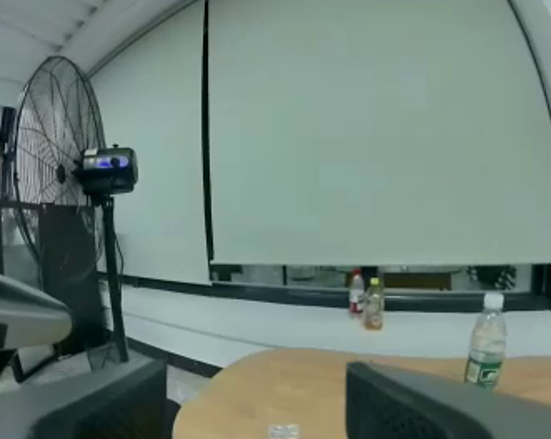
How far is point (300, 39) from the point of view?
120.9cm

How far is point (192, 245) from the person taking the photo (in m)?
1.443

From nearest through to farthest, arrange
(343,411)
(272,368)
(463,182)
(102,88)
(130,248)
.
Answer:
(343,411) → (272,368) → (463,182) → (130,248) → (102,88)

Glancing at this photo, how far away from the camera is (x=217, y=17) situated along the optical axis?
1.420 metres

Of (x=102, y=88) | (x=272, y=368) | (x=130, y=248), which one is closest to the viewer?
(x=272, y=368)

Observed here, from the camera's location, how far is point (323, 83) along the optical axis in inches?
45.85

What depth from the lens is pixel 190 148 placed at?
1.466m

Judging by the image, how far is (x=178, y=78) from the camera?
1.530 m

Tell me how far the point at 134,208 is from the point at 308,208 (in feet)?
4.215

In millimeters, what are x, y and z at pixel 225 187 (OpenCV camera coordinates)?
(-271, -180, 1361)

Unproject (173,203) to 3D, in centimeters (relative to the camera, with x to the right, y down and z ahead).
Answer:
(-63.7, -10.7, 151.2)

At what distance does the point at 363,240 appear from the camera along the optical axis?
3.567 feet

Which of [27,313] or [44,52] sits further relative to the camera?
[44,52]

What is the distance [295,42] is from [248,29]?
34.2 cm

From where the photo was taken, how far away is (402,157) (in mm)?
1033

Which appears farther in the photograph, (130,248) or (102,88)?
(102,88)

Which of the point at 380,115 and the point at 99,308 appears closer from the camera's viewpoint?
the point at 380,115

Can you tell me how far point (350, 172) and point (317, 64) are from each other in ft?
1.908

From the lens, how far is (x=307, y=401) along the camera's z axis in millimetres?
433

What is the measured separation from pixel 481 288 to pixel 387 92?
1.053m

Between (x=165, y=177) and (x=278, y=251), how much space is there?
909mm

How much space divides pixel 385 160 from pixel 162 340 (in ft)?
4.965

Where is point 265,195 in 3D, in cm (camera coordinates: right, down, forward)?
(-4.9, -12.2, 126.9)
